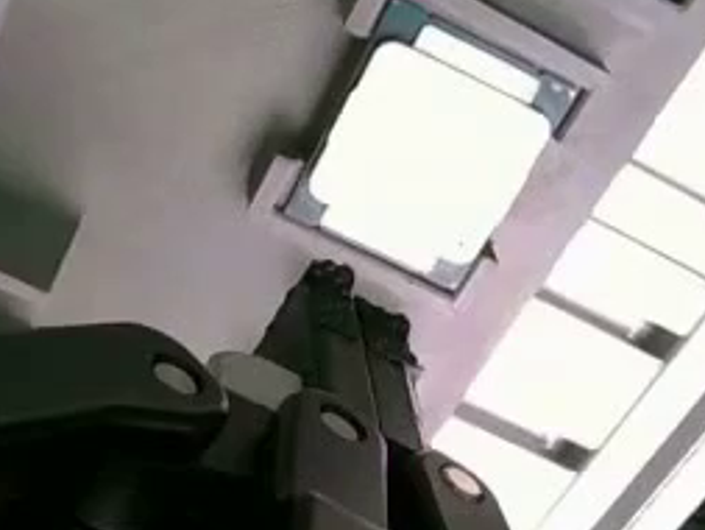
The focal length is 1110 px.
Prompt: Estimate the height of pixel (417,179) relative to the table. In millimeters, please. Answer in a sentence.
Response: Its height is 19 mm.

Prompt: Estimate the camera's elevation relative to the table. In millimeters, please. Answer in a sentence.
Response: The camera is at 253 mm.

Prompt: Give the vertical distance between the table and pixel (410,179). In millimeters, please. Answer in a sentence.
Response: Its height is 19 mm.

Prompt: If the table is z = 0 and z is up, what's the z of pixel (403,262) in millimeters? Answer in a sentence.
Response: Its height is 17 mm.

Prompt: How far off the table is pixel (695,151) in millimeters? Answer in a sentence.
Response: It's 0 mm up.

